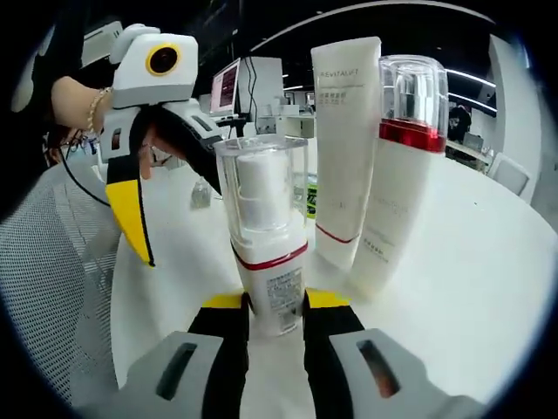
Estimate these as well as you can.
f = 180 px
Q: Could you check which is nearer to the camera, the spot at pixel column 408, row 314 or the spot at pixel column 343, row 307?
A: The spot at pixel column 343, row 307
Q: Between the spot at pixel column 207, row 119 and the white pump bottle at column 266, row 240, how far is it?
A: About 0.135 m
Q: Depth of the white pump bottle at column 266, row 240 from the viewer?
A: About 0.064 m
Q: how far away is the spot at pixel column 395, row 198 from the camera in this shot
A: About 0.084 m
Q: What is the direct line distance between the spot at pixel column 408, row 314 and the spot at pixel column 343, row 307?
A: About 0.084 m
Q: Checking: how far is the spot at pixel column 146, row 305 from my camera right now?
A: About 0.123 m
